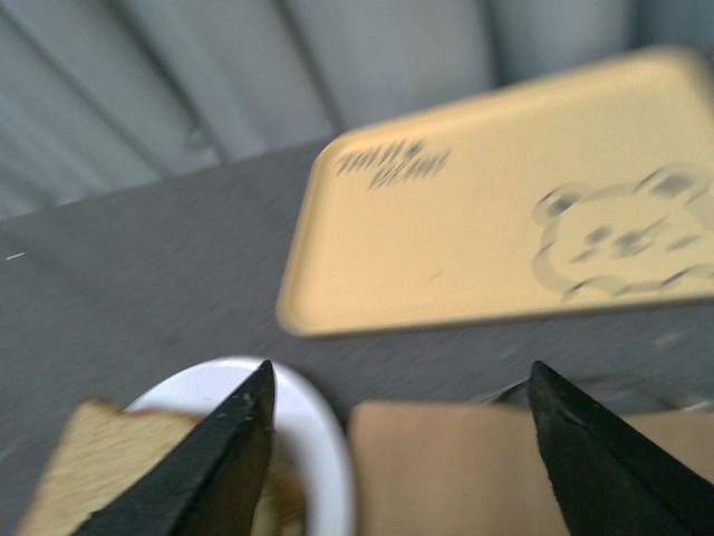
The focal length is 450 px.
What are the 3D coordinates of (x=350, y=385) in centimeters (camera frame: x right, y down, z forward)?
(-0.4, 7.3, 29.0)

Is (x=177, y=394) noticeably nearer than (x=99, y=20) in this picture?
Yes

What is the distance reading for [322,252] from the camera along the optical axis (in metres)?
0.376

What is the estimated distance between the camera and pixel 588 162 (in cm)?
31.5

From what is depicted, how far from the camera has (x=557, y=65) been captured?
1.287ft

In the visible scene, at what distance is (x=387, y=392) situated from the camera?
0.905 feet

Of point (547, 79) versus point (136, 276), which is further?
point (136, 276)

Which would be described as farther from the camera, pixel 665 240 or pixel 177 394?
pixel 177 394

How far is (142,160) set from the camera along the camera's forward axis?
539 mm

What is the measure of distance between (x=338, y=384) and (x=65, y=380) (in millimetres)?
296

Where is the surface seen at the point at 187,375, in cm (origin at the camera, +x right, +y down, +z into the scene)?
(-12.2, 7.3, 31.8)

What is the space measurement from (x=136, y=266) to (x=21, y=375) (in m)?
0.156

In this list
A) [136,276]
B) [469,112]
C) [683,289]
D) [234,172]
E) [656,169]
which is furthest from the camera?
[234,172]

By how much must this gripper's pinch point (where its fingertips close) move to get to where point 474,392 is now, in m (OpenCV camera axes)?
(0.059, 0.045, 0.153)

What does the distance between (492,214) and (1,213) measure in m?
0.795

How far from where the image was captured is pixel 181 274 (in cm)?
44.5

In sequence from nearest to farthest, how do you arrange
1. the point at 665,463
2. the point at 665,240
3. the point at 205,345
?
the point at 665,463
the point at 665,240
the point at 205,345

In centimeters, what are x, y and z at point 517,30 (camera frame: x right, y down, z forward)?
(14.0, -21.2, 38.6)

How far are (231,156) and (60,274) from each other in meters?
0.259

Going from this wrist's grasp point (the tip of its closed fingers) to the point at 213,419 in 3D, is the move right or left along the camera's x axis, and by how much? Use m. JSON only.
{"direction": "left", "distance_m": 0.034}

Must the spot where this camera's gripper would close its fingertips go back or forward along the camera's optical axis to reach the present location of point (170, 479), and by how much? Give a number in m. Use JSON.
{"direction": "back", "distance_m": 0.035}

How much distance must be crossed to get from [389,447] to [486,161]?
23.7 centimetres

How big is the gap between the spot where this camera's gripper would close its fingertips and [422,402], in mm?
173

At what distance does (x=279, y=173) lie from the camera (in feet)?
1.564

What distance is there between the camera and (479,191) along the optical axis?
343 millimetres

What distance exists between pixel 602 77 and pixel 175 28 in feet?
1.190

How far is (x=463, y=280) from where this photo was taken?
0.300 meters
